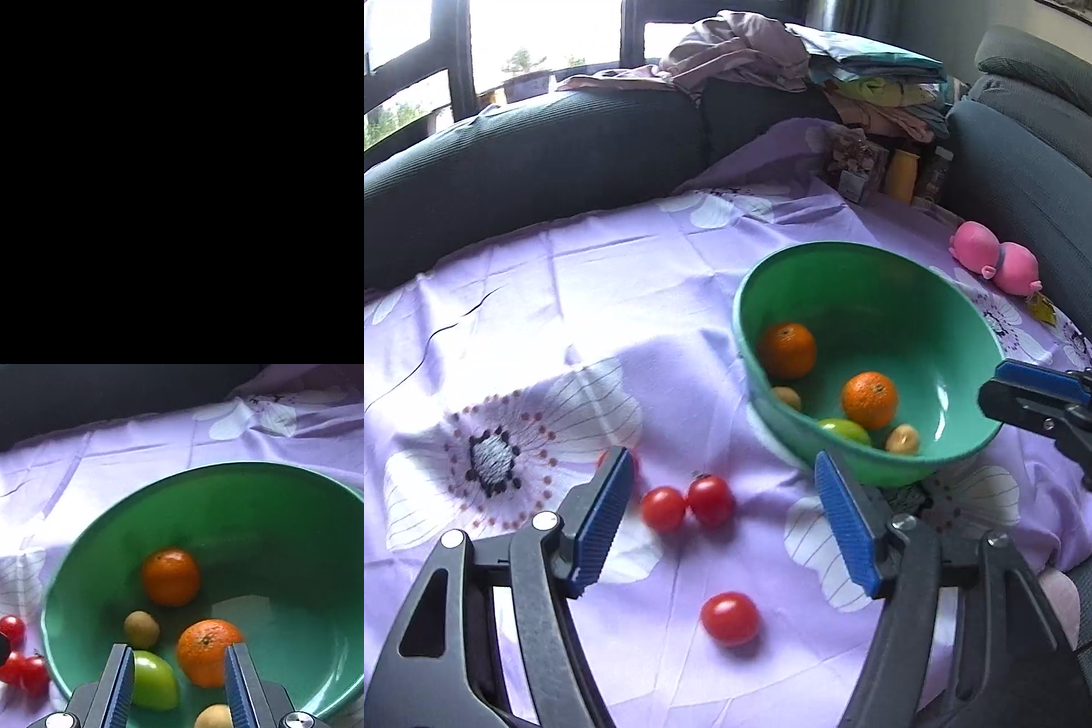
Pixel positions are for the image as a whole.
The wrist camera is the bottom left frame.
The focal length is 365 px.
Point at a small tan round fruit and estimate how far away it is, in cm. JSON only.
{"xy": [141, 629], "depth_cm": 24.6}
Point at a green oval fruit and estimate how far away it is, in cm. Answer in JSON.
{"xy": [156, 688], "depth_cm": 20.9}
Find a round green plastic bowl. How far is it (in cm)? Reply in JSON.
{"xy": [338, 568], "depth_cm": 23.4}
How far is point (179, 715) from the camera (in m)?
0.21
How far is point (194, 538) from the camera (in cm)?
29.4
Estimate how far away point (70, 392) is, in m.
0.58
